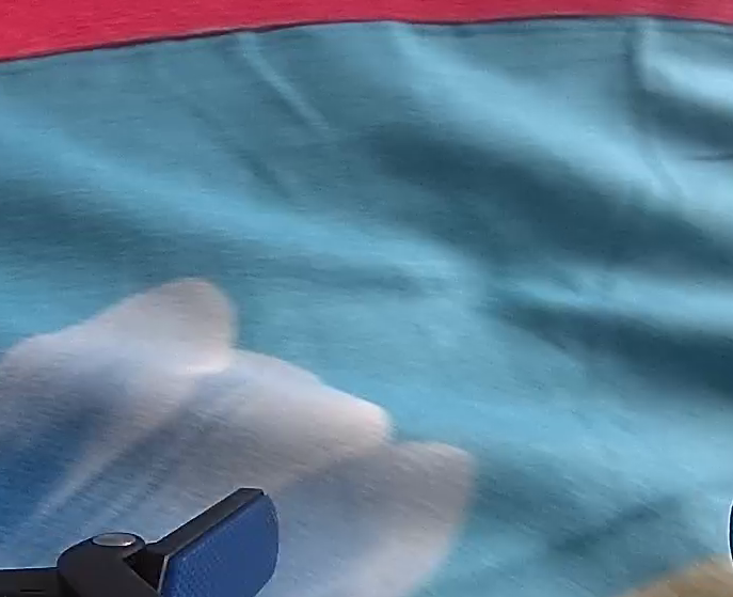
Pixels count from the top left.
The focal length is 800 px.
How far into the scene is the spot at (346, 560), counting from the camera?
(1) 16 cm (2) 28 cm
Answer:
1
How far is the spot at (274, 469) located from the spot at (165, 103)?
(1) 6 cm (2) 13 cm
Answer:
2
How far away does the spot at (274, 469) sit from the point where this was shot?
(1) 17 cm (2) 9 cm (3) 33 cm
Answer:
1
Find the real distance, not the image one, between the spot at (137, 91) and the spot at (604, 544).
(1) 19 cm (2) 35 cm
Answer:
1
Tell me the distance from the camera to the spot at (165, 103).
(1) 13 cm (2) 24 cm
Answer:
2
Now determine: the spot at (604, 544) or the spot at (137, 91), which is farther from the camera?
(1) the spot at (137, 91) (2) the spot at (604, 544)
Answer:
1
